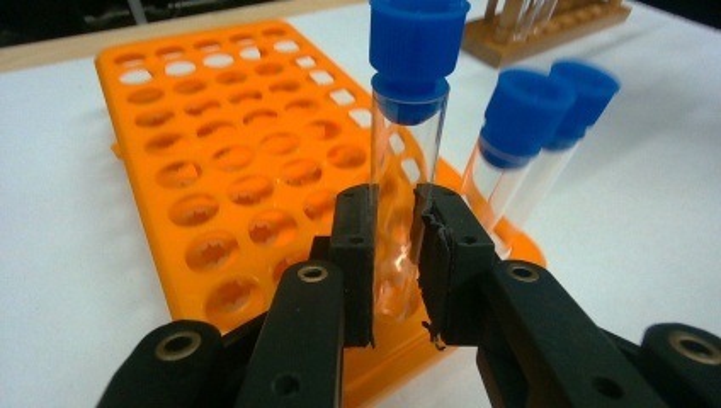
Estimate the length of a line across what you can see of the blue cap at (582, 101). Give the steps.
Real size ≈ 1.8 cm
Edges: (580, 139), (586, 64)
Apparent size = √((586 - 580)² + (139 - 64)²) = 75 px
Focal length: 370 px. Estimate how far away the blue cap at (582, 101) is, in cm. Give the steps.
Distance = focal length × real size / apparent size = 370 × 1.8 / 75 = 8.9 cm
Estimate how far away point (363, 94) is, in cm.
20.4
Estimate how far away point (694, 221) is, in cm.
22.1
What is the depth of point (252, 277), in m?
0.123
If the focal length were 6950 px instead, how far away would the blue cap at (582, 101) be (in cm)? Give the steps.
Distance = focal length × real size / apparent size = 6950 × 1.8 / 75 = 166.8 cm
